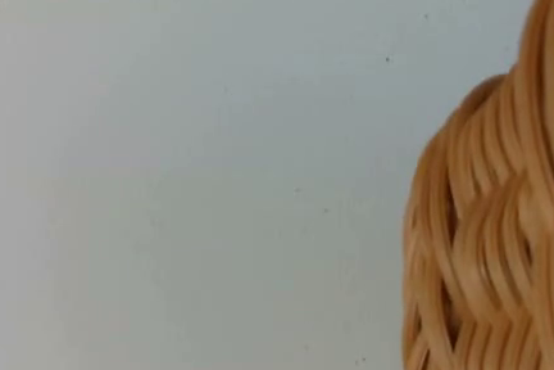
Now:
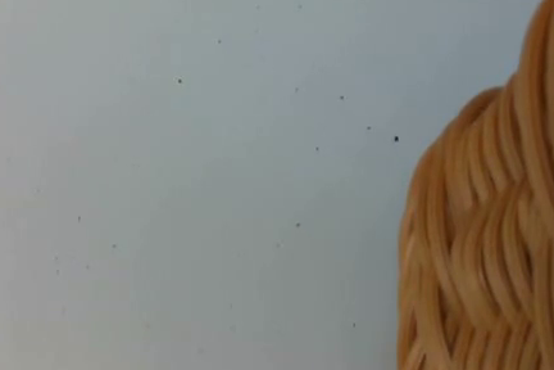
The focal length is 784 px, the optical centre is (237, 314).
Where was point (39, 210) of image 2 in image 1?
[268, 172]
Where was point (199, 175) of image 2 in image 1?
[407, 128]
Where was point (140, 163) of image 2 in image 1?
[354, 124]
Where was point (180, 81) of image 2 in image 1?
[393, 42]
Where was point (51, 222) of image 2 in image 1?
[278, 182]
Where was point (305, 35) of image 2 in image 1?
out of view
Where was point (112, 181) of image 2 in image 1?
[329, 142]
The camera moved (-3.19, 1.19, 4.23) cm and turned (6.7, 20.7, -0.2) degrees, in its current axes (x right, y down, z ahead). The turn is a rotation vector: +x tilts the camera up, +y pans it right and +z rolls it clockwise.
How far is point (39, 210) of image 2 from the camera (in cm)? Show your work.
Match in image 1: (268, 172)
Lens distortion: small
With the camera's turn undone = (268, 172) rotated by (-6.7, -20.7, 0.2) degrees = (-23, 261)
Disparity in x = -23 - 39 = -62 px
Pixels from centre = -23 - 237 = -260 px
Depth = (focal length * move right - pixels from centre * move ahead) / disparity = (784 * (-3.19) - (-260) * 4.23) / (-62) = (-2500.96 - (-1099.8)) / (-62) = -1401.16 / (-62) = 22.6 cm
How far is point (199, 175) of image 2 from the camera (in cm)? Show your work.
Match in image 1: (407, 128)
Lens distortion: small
With the camera's turn undone = (407, 128) rotated by (-6.7, -20.7, 0.2) degrees = (120, 225)
Disparity in x = 120 - 199 = -79 px
Pixels from centre = 120 - 237 = -117 px
Depth = (focal length * move right - pixels from centre * move ahead) / disparity = (784 * (-3.19) - (-117) * 4.23) / (-79) = (-2500.96 - (-494.91)) / (-79) = -2006.05 / (-79) = 25.4 cm
